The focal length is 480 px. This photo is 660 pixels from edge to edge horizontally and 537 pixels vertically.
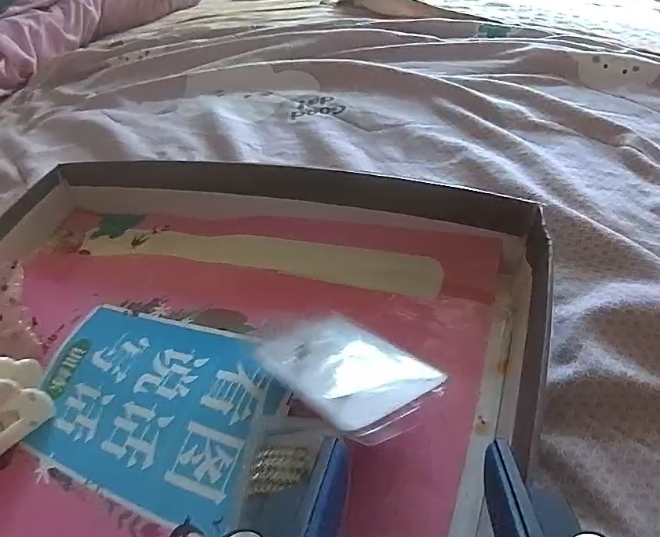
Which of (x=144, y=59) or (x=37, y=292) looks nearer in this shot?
(x=37, y=292)

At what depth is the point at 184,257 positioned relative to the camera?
9.77 inches

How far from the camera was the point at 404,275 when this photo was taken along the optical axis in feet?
0.712

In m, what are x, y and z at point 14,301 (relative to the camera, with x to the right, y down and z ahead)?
(-0.154, 0.010, 0.197)

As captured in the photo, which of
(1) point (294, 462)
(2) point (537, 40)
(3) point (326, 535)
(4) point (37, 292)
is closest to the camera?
(3) point (326, 535)

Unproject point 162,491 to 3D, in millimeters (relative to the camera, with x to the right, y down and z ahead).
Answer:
(-62, 75, 151)

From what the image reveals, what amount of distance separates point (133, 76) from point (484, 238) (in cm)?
51.5

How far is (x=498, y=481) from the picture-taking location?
9.1 centimetres

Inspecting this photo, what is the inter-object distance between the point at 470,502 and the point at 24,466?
0.180 m

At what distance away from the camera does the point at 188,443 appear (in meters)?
0.164

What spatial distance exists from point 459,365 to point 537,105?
0.875 feet

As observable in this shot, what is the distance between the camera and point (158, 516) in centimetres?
14.4

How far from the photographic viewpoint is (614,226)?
0.224 m

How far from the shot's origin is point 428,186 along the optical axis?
21.0 centimetres

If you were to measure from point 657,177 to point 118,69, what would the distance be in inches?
24.26

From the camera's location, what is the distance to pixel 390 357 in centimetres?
15.7

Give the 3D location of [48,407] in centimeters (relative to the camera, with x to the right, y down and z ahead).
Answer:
(-12.3, 5.3, 17.5)

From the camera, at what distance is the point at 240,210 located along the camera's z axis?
0.256 metres

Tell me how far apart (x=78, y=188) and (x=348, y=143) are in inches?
7.42

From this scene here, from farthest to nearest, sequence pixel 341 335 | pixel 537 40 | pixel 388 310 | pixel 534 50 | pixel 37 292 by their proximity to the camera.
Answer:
pixel 537 40, pixel 534 50, pixel 37 292, pixel 388 310, pixel 341 335

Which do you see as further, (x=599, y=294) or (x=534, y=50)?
(x=534, y=50)

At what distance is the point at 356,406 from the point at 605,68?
1.473 ft

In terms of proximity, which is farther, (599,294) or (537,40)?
(537,40)
